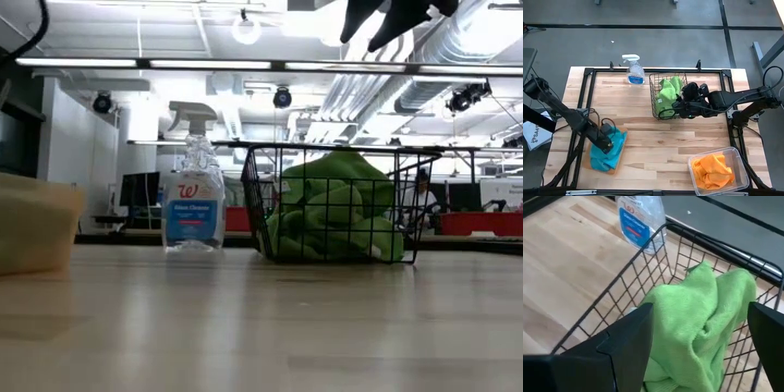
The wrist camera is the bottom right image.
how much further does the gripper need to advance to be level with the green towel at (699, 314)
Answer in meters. Roughly 0.14 m.
